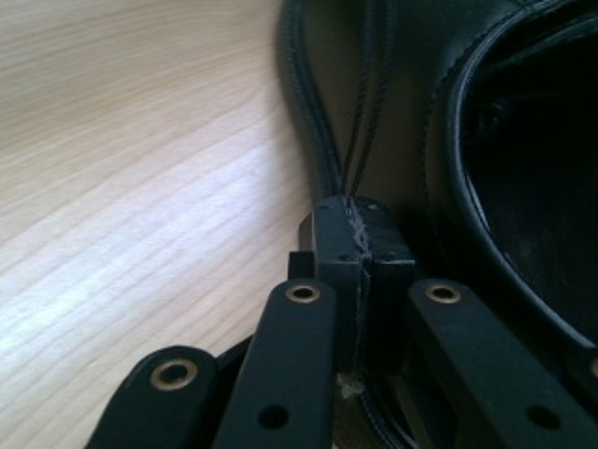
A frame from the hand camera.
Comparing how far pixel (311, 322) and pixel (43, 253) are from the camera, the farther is pixel (43, 253).
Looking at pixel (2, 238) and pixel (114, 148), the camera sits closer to pixel (2, 238).
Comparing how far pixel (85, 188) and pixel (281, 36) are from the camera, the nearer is pixel (85, 188).
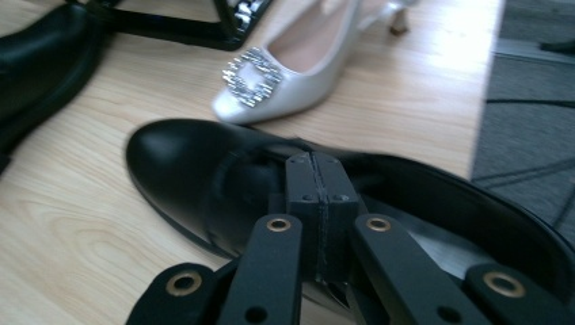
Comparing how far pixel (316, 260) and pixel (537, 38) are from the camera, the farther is pixel (537, 38).
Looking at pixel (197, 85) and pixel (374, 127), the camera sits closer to pixel (374, 127).
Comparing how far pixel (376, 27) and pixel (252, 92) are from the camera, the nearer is pixel (252, 92).
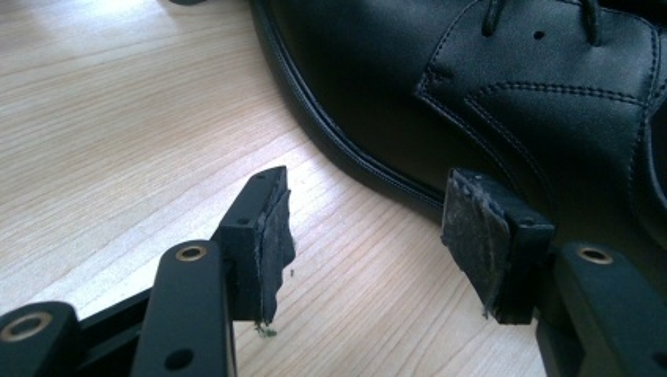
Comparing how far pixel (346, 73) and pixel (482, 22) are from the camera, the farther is pixel (346, 73).
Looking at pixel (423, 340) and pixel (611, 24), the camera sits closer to pixel (611, 24).
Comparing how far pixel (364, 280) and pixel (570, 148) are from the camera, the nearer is pixel (570, 148).
